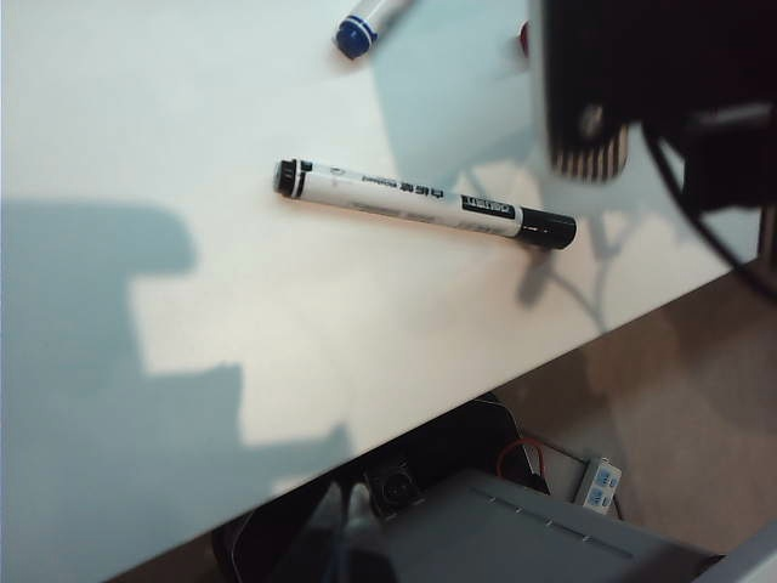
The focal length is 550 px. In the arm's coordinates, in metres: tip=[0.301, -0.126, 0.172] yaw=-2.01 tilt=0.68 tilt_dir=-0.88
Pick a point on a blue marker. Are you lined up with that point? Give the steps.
Blue marker: pixel (352, 35)
Spot straight below the gripper: (262, 414)
Offset right in the image ≈ 0.027 m
Offset up in the image ≈ 0.159 m
Image right, in the arm's axes = (cos(yaw), sin(yaw)) = (cos(-2.01), sin(-2.01)) = (-0.425, -0.905)
Image up, in the arm's axes = (-sin(yaw), cos(yaw)) = (0.905, -0.425)
Move = offset right · image right + offset up · image up = 0.027 · (-0.425, -0.905) + 0.159 · (0.905, -0.425) = (0.132, -0.092) m
Goal = tip + move = (0.301, -0.126) + (0.132, -0.092) = (0.433, -0.218) m
Length of the move = √(0.132² + (-0.092)²) = 0.161 m
Lined up (within 0.02 m)? 0.161 ≥ 0.02, so no
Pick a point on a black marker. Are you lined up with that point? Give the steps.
Black marker: pixel (317, 182)
Spot straight below the gripper: (262, 414)
Offset right in the image ≈ 0.015 m
Offset up in the image ≈ 0.094 m
Image right, in the arm's axes = (cos(yaw), sin(yaw)) = (cos(-2.01), sin(-2.01)) = (-0.425, -0.905)
Image up, in the arm's axes = (-sin(yaw), cos(yaw)) = (0.905, -0.425)
Move = offset right · image right + offset up · image up = 0.015 · (-0.425, -0.905) + 0.094 · (0.905, -0.425) = (0.079, -0.054) m
Goal = tip + move = (0.301, -0.126) + (0.079, -0.054) = (0.380, -0.180) m
Length of the move = √(0.079² + (-0.054)²) = 0.096 m
Lined up (within 0.02 m)? 0.096 ≥ 0.02, so no
